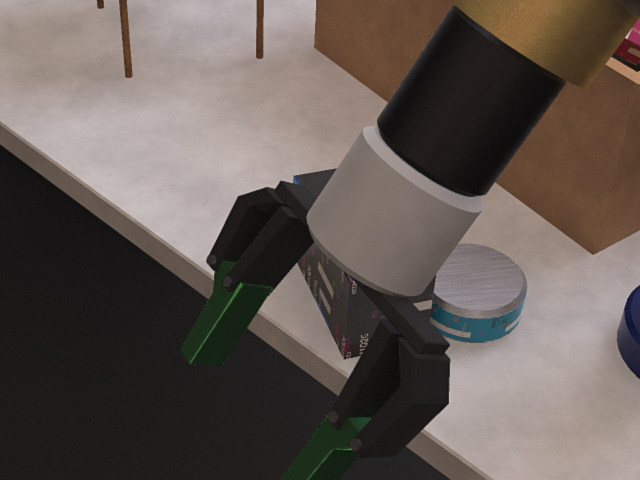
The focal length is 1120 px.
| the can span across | 7 cm |
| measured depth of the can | 85 cm |
